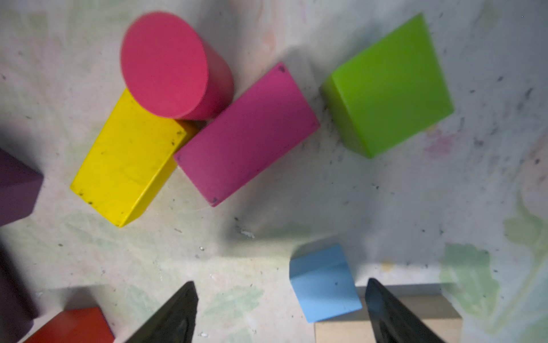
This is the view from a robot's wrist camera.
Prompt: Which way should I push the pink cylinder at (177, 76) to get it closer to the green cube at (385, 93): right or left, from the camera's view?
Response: right

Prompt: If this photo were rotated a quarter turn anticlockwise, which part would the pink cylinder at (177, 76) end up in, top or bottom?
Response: bottom

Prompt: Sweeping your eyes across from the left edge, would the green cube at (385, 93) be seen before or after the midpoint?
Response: after

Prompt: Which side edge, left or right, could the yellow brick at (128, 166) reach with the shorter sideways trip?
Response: left

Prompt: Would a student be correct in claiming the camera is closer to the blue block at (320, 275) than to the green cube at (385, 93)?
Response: no

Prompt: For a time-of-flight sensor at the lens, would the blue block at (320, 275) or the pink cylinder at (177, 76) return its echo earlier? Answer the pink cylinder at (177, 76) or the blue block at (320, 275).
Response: the pink cylinder

